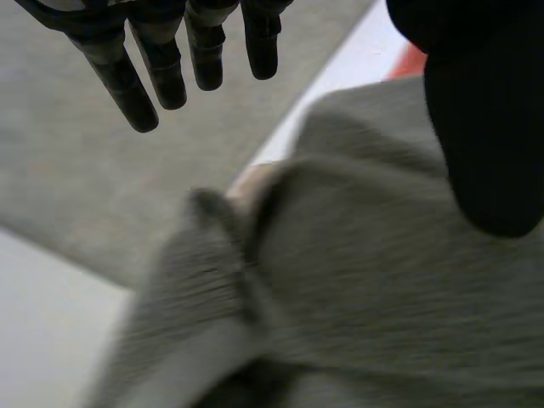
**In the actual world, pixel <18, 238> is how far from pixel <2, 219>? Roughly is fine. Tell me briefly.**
About 3cm.

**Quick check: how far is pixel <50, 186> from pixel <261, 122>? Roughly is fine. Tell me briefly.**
That's roughly 32cm.

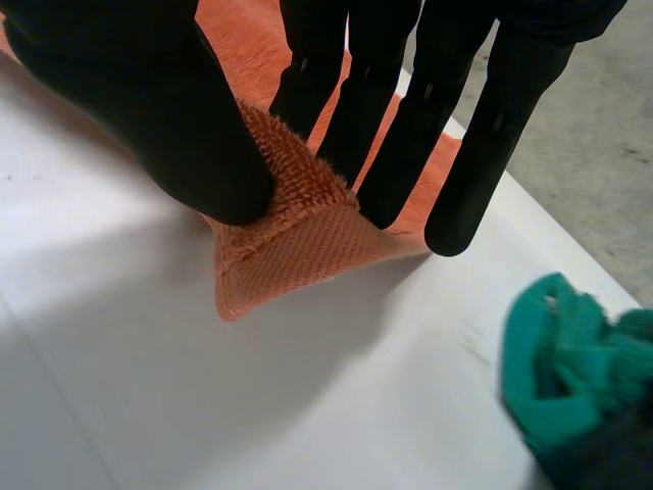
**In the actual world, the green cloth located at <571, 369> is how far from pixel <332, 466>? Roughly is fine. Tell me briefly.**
About 13cm.

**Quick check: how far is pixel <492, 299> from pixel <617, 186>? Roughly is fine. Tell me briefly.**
That's roughly 34cm.

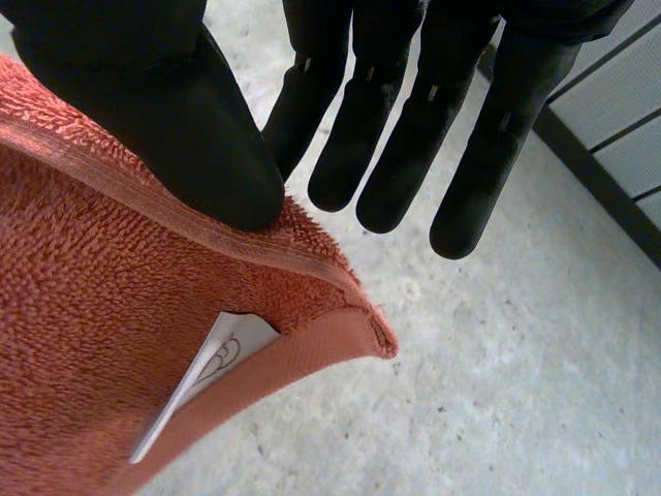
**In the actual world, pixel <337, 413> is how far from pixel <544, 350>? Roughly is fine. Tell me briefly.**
About 55cm.

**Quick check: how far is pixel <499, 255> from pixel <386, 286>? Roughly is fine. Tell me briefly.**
That's roughly 36cm.

